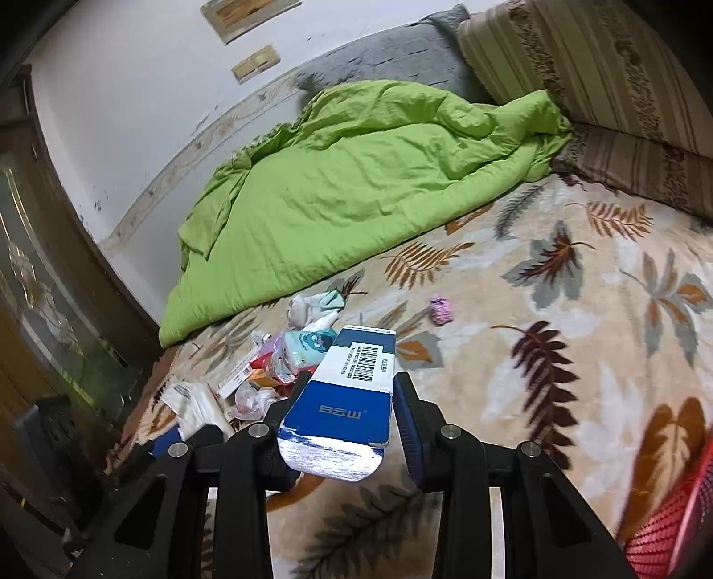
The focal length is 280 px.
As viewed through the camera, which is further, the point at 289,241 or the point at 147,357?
the point at 147,357

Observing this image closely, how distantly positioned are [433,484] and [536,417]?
167 millimetres

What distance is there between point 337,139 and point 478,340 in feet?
2.20

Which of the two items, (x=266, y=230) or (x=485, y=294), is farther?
(x=266, y=230)

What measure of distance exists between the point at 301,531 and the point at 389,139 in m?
0.76

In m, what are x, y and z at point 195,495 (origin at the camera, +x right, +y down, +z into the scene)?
(-0.044, 0.053, 0.054)

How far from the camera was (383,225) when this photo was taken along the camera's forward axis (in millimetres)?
537

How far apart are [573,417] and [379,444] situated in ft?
0.62

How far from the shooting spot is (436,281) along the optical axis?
0.38 metres

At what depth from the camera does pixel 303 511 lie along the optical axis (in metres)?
0.20

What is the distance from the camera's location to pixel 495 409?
0.20m

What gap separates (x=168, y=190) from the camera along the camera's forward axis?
834mm

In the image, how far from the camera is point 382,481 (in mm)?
194

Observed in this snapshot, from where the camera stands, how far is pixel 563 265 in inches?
10.38

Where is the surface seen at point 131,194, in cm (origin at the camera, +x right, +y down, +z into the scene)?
(-95.0, -48.8, 81.4)

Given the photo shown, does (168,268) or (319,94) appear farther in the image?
(168,268)

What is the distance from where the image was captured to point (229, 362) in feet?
1.48
